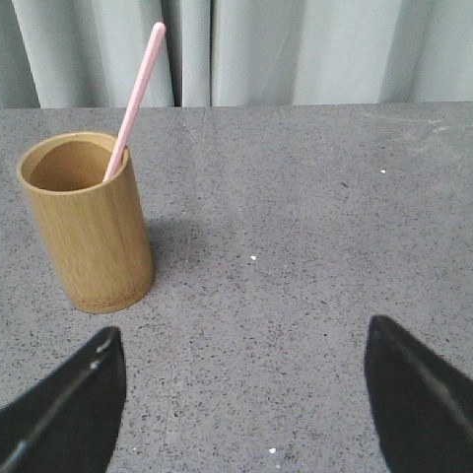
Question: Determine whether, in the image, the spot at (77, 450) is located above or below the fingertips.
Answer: The spot at (77, 450) appears below the fingertips in the image.

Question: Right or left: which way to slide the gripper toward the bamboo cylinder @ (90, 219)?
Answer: Left, that's it.

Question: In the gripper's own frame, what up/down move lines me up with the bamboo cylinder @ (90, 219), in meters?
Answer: It's 0.044 meters down.

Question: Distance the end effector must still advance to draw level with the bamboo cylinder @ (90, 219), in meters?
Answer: 0.220 meters or so.

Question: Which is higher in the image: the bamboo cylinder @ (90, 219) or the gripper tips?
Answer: The bamboo cylinder @ (90, 219) is higher in the image.

